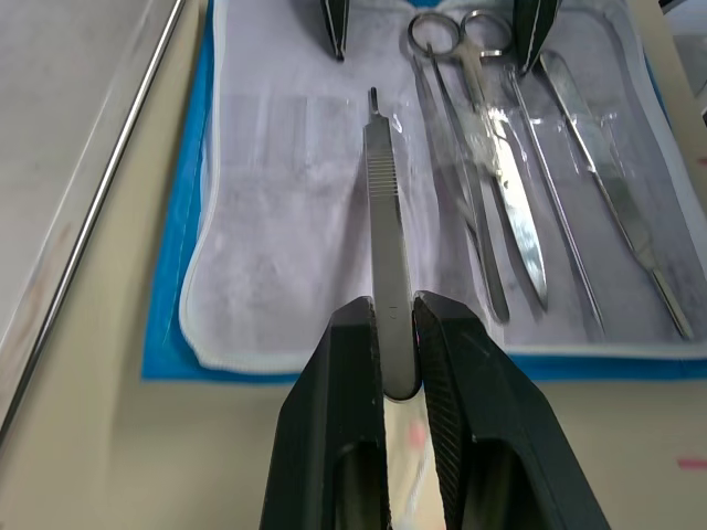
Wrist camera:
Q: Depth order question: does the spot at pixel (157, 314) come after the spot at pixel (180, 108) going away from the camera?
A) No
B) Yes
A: A) No
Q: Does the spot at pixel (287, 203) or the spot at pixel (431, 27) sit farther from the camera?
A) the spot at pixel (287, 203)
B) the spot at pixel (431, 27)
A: B) the spot at pixel (431, 27)
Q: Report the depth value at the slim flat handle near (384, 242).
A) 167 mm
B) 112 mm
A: B) 112 mm
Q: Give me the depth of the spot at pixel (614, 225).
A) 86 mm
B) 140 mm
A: B) 140 mm
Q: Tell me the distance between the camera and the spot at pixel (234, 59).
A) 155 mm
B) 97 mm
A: A) 155 mm
